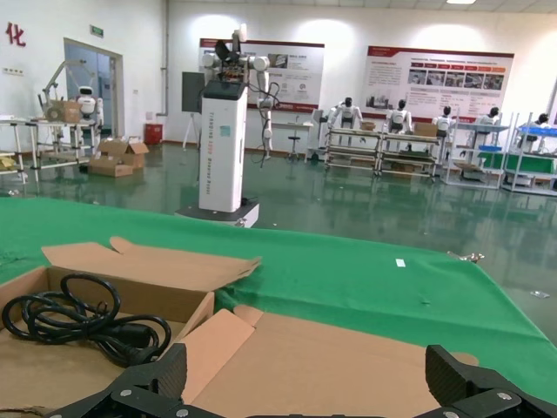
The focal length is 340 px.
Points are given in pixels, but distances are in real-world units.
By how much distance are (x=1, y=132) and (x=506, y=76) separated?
7.729 m

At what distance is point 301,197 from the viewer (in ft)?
14.163

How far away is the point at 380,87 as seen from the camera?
244.95 inches

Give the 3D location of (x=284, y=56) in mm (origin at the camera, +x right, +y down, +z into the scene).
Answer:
(69, -2867, 6291)

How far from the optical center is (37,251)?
63.5 cm

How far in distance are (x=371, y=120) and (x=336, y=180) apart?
181.4cm

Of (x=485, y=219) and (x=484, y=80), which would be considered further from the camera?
(x=484, y=80)

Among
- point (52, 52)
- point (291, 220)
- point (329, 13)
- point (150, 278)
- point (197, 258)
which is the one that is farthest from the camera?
point (329, 13)

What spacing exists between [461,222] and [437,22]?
3.996m

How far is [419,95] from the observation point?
6.120 m

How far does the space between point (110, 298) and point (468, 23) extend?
7.104 meters

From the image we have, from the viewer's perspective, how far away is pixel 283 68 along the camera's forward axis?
636.4 cm

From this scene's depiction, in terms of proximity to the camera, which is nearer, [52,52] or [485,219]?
[485,219]

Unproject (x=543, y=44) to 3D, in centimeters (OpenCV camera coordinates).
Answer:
(435.5, -275.1, 558.5)

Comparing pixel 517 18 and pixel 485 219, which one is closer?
pixel 485 219

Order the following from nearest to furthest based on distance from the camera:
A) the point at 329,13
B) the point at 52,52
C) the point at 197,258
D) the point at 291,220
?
the point at 197,258 → the point at 291,220 → the point at 52,52 → the point at 329,13

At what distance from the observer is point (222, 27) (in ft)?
21.016

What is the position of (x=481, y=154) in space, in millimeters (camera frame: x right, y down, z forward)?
(3300, -925, 5545)

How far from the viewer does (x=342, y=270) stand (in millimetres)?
653

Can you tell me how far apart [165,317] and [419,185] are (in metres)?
5.475

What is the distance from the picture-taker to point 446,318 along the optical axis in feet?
1.671

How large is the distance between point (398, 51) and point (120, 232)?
6453 millimetres

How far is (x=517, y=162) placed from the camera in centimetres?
517.0
